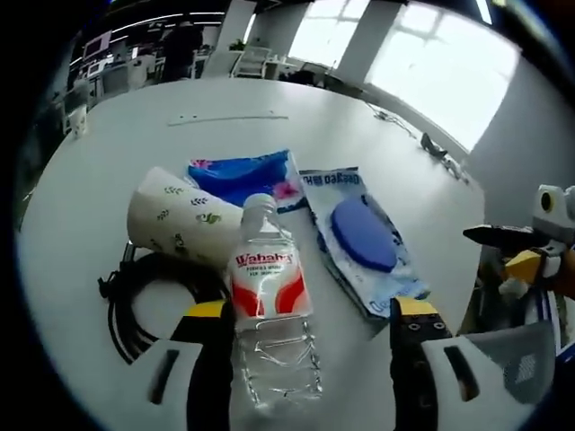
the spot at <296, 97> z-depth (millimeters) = 627
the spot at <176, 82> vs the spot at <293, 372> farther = spot at <176, 82>
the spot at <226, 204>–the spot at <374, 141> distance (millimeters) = 535
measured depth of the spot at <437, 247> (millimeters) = 282
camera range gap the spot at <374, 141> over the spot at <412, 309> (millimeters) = 452
